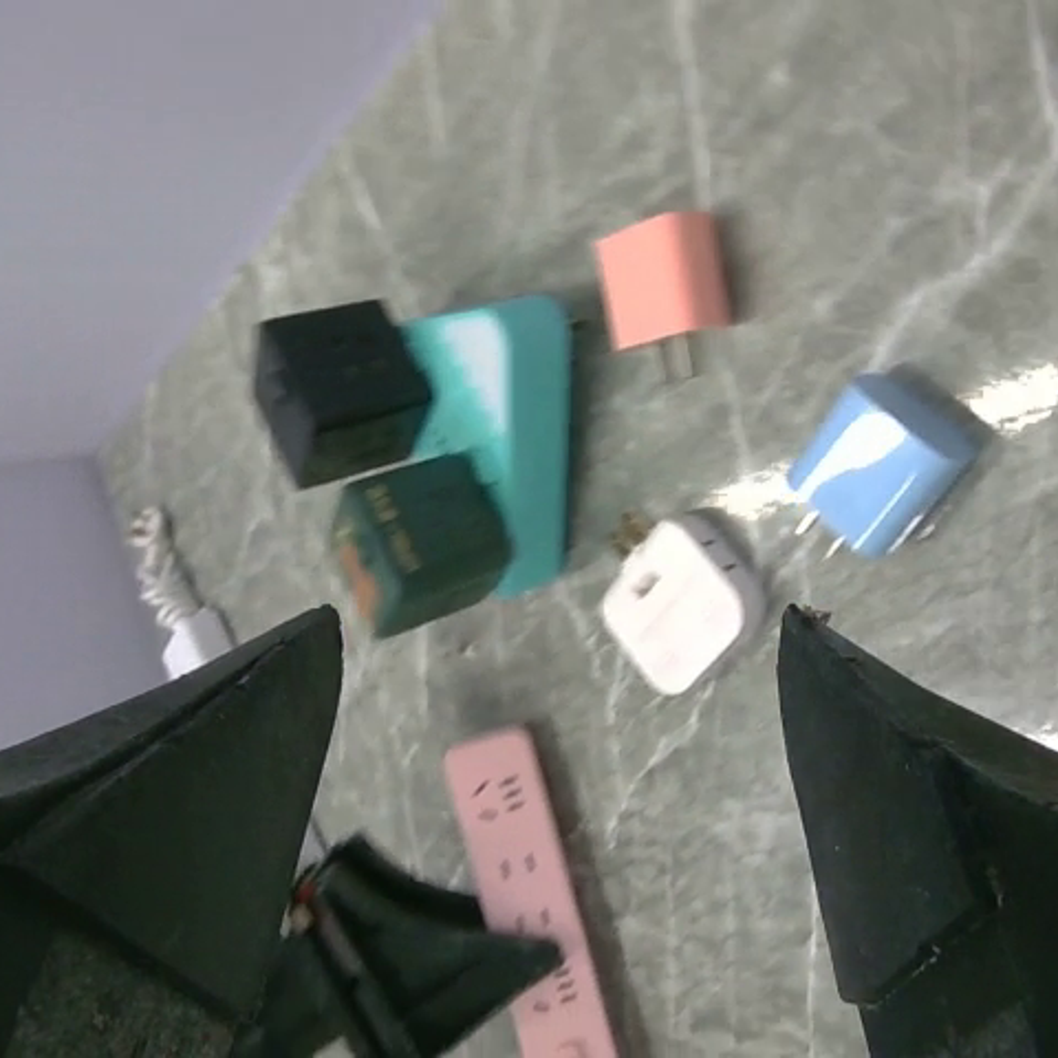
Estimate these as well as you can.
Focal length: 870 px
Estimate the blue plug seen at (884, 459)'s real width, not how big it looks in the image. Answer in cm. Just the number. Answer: 5.6
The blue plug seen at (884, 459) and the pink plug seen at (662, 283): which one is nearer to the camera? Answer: blue plug
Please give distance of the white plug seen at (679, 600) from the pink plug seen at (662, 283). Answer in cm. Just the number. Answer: 12.2
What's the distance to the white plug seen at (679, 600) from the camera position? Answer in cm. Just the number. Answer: 34.5
